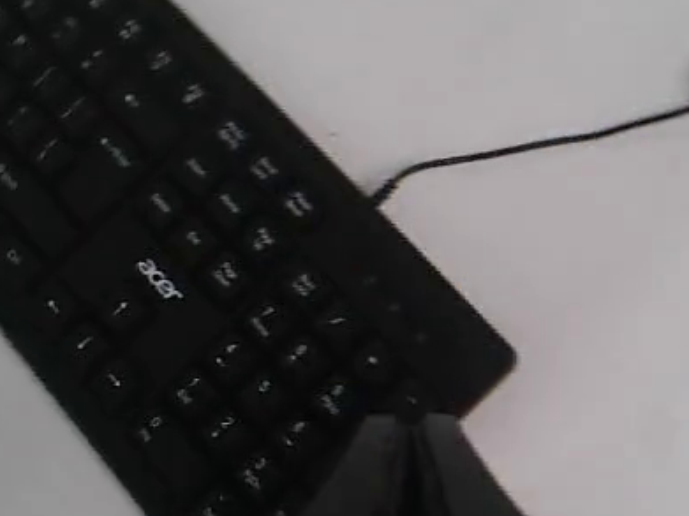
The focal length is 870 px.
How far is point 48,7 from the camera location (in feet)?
1.19

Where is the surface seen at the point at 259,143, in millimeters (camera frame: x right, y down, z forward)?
(-32, -43, 334)

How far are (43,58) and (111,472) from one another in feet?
0.55

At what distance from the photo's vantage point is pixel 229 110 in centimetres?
33.9

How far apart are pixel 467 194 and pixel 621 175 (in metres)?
0.06

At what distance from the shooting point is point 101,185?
1.129ft

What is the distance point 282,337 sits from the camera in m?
0.32

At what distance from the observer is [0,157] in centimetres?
35.5

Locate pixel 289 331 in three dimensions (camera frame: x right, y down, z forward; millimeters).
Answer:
(-20, 27, 317)

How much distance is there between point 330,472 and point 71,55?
19.4cm

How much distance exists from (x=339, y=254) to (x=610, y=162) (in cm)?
11.1

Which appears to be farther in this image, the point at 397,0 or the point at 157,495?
the point at 397,0

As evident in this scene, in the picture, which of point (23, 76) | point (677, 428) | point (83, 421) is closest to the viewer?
point (677, 428)

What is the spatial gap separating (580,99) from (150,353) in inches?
7.53

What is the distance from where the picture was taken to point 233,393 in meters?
0.32

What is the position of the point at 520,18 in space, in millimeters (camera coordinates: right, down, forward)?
(71, -96, 349)

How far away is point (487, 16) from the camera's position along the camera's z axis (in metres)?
0.35

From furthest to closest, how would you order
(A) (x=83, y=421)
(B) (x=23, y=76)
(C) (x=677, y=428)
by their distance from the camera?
(B) (x=23, y=76) > (A) (x=83, y=421) > (C) (x=677, y=428)

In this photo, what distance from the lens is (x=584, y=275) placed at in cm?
32.3

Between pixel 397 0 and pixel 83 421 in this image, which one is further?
pixel 397 0

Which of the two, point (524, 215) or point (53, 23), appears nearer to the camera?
point (524, 215)

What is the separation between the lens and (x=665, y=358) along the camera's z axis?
1.021 feet

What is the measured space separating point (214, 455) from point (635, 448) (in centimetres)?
15.2
